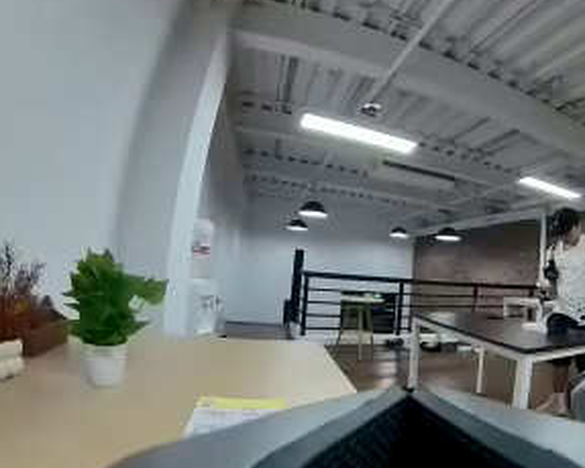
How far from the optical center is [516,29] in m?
1.681

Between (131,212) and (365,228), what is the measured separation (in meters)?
4.486

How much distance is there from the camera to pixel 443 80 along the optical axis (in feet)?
7.211

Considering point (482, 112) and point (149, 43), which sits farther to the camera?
point (482, 112)

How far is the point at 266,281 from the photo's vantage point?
18.888 feet

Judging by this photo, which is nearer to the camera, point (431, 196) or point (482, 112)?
point (482, 112)

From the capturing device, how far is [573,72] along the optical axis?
1.786 metres

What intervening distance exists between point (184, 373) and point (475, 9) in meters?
2.712

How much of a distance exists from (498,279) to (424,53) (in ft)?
13.527

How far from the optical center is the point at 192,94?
5.970ft

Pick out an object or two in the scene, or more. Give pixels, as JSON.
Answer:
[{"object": "book", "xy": [239, 416]}]

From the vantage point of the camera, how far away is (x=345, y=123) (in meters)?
2.824

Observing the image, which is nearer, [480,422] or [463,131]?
[480,422]

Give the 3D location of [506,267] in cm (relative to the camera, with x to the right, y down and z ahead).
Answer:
(365.4, 60.2, 439.9)

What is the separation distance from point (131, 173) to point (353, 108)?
2773 mm

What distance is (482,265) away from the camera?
469.6 centimetres

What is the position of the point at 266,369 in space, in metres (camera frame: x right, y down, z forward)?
(-0.091, 0.389, 0.876)

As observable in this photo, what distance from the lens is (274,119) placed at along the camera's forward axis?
4108mm
